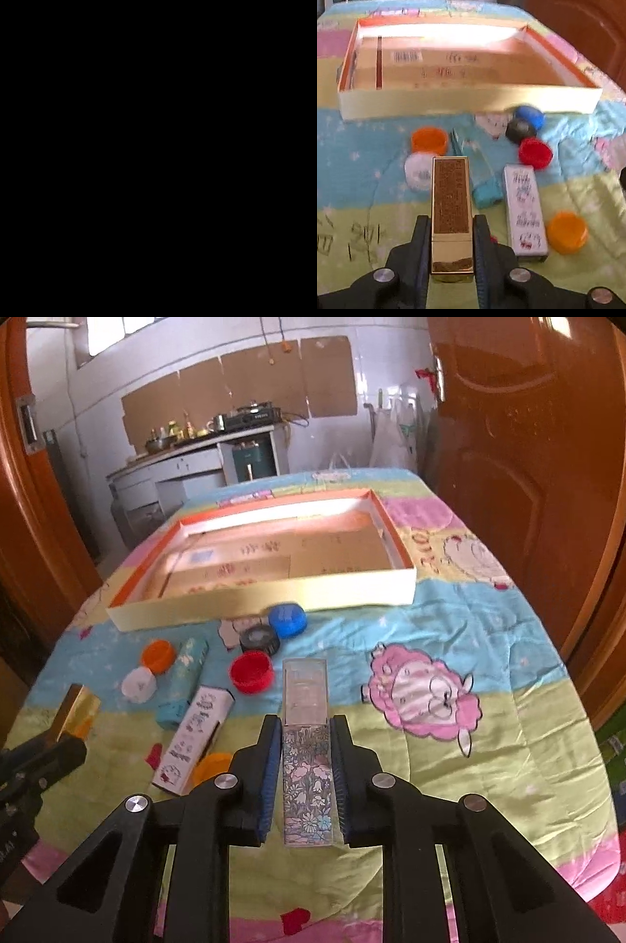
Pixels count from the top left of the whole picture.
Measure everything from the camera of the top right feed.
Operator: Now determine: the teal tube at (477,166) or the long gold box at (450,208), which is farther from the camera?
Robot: the teal tube
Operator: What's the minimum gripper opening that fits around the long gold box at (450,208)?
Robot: 1.8 centimetres
